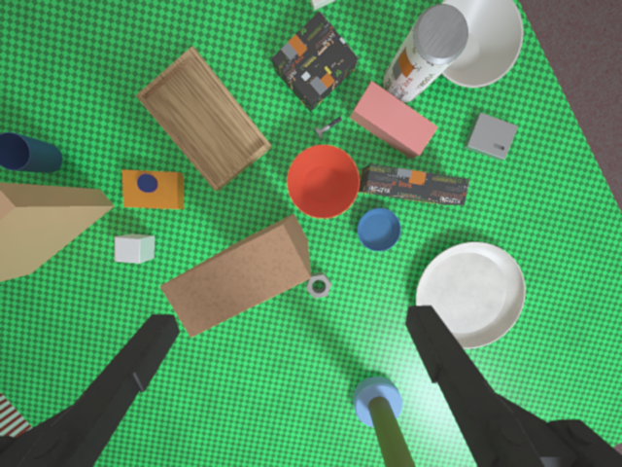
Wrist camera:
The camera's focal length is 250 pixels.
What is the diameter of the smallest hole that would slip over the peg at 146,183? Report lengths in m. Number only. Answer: 0.030
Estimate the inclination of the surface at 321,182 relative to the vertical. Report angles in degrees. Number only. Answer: 90
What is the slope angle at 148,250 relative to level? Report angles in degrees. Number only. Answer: 90
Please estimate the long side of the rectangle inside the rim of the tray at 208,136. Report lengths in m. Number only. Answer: 0.174
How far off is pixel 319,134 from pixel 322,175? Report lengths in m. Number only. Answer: 0.064
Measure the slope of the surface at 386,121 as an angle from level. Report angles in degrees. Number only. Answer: 0
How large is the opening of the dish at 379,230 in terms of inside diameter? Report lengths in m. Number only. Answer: 0.071
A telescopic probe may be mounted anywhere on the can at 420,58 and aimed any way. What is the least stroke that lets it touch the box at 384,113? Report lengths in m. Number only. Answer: 0.011
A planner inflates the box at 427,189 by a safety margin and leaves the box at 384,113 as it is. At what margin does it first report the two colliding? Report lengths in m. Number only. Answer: 0.028
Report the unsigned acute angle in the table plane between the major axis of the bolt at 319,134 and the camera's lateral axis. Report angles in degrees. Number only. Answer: 33
